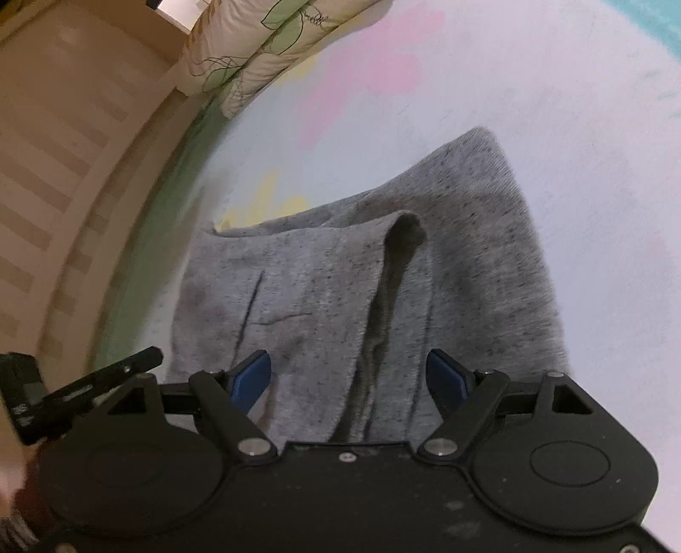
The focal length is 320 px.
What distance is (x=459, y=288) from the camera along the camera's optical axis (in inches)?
5.52

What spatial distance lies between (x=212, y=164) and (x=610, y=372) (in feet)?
2.323

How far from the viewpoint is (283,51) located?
0.533 meters

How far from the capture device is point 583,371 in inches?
3.85

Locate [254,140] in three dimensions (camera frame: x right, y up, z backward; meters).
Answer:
(-0.155, 0.234, -0.466)

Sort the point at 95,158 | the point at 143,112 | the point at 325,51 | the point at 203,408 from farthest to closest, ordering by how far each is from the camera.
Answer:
the point at 143,112
the point at 95,158
the point at 325,51
the point at 203,408

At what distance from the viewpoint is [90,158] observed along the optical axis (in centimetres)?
69.2

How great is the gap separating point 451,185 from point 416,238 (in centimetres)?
3.7

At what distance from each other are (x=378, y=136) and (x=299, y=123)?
6.96 inches

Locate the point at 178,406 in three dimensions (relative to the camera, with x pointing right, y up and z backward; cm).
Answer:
(-5.1, -3.7, -8.0)

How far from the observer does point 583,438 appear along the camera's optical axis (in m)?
0.049

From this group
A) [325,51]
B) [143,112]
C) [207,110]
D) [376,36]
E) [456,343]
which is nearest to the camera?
[456,343]

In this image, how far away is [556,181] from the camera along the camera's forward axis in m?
0.130

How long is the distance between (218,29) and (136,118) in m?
0.547

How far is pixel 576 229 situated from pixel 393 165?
136 millimetres

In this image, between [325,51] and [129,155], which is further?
[129,155]

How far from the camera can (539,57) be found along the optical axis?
15.6cm

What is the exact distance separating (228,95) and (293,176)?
1.782 feet

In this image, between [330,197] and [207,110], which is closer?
[330,197]

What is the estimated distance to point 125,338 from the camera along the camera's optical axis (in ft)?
1.847

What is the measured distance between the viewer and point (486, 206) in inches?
5.79

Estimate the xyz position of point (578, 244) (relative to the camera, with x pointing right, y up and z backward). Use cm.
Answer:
(10.1, 1.7, -11.2)

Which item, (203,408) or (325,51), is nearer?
(203,408)
